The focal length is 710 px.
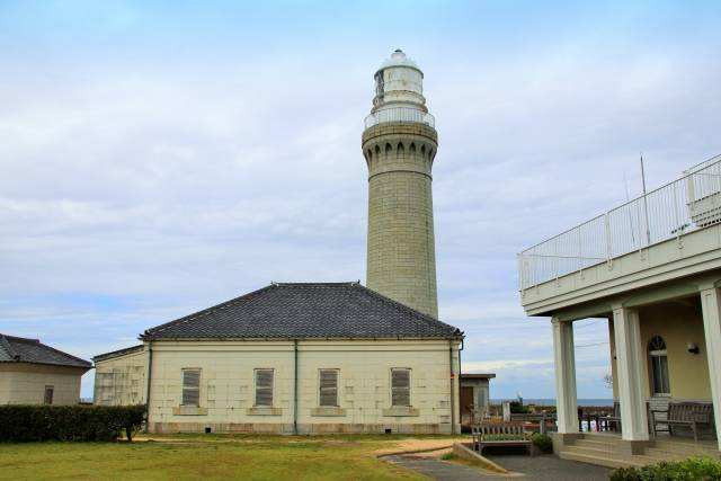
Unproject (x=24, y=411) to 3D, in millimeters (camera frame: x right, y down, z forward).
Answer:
(-10495, 5344, 22219)

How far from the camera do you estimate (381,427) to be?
27109 mm

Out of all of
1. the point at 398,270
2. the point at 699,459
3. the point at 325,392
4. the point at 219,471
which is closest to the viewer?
the point at 699,459

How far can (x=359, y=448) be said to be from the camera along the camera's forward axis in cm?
2062

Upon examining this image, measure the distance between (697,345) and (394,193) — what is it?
23389mm

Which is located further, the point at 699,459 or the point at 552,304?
the point at 552,304

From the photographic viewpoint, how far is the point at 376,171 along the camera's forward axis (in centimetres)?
4006

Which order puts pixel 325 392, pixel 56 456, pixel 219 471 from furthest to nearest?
pixel 325 392
pixel 56 456
pixel 219 471

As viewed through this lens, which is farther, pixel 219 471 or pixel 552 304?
pixel 552 304

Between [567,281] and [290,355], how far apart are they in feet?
42.0

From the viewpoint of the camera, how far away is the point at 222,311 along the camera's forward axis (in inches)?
1196

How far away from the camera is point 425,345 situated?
90.3 feet

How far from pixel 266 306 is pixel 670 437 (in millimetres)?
18221

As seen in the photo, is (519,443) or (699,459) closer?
(699,459)

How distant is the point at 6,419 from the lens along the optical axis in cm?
2206

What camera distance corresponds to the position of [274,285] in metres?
32.8

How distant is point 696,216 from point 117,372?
25071 millimetres

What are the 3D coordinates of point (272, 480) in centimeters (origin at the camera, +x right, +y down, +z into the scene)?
(-170, 460, 1365)

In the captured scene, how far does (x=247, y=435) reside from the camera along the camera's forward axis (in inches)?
1040

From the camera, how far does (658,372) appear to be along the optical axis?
18688 mm

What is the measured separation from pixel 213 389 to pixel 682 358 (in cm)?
1737

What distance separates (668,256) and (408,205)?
24732mm

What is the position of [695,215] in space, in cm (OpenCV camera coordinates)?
(651, -48, 1382)
